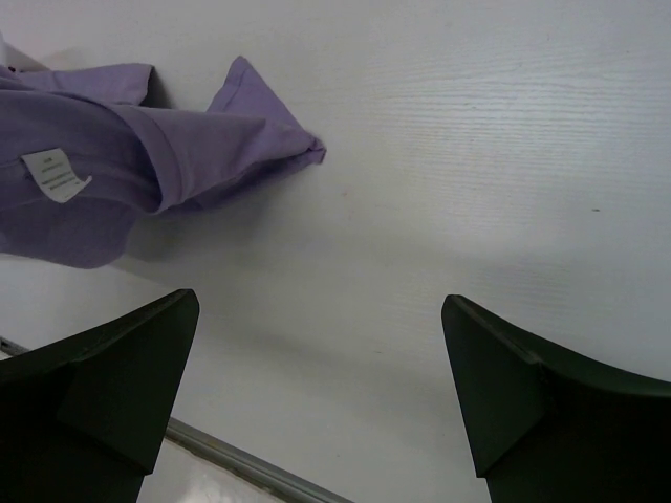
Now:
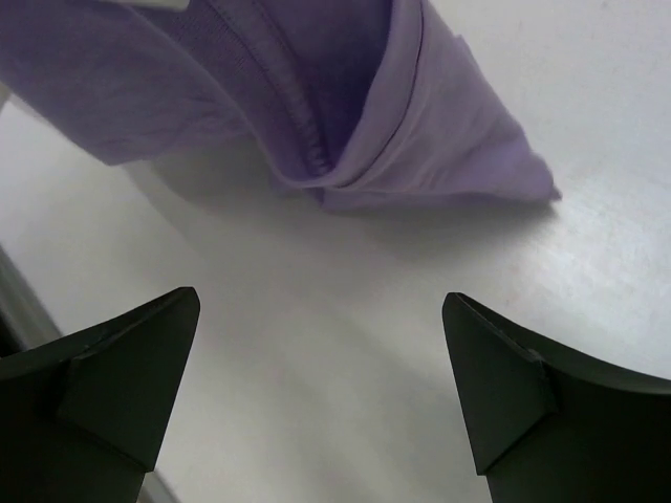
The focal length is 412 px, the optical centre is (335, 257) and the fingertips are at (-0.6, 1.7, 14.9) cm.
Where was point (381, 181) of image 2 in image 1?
[197, 187]
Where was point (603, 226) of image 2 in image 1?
[367, 141]
